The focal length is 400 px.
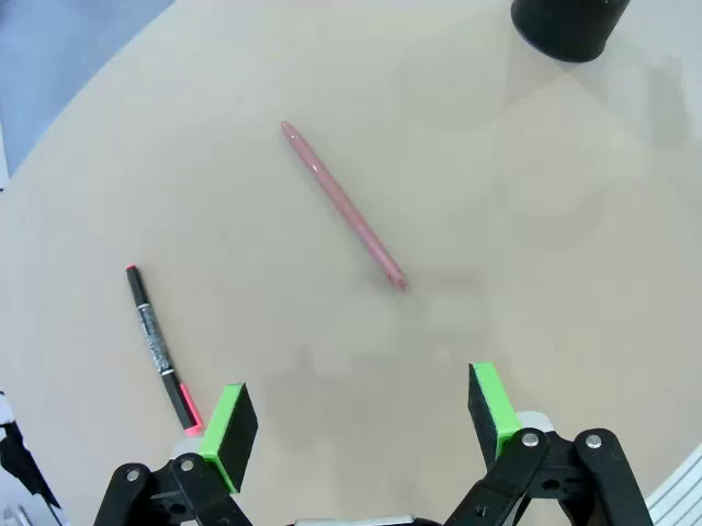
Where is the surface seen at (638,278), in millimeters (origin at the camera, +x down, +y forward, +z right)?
(4, 224, 195)

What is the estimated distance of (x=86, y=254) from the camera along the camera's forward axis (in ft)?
0.97

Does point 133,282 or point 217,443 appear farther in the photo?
point 133,282

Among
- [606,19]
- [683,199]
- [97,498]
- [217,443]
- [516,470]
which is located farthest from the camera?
[97,498]

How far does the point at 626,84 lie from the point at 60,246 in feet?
1.67

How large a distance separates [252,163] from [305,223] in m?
0.06

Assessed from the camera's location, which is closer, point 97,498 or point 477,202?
point 477,202

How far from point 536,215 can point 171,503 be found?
0.25 meters

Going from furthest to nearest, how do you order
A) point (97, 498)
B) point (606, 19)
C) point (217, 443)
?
point (97, 498), point (606, 19), point (217, 443)

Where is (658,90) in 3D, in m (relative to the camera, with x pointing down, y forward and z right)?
(-0.149, 0.230, 0.248)

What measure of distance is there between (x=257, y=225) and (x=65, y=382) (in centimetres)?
24.2

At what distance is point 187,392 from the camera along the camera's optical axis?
265mm

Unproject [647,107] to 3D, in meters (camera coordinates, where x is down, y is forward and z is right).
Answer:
(-0.129, 0.231, 0.229)

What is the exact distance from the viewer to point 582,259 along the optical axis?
233 mm

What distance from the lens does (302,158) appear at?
268 mm

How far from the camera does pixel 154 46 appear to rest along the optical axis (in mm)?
308

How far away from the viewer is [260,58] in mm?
284

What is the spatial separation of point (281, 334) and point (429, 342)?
9.7 centimetres

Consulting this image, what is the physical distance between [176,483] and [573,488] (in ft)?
0.35

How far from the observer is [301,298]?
0.26 m

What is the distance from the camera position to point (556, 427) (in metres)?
0.23

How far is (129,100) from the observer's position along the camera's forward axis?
0.30 m

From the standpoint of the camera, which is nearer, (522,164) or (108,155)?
(522,164)
